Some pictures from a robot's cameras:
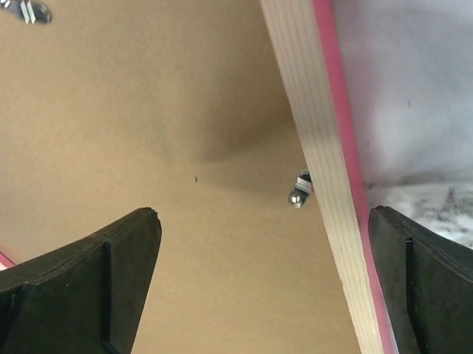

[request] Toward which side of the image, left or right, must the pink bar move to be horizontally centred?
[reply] Left.
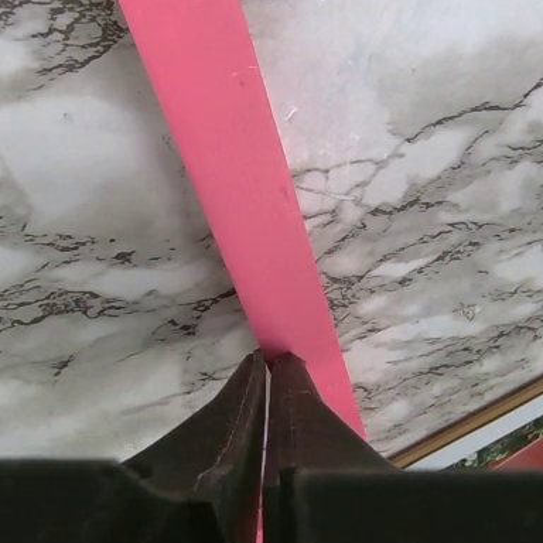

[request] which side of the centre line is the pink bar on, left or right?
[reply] Left.
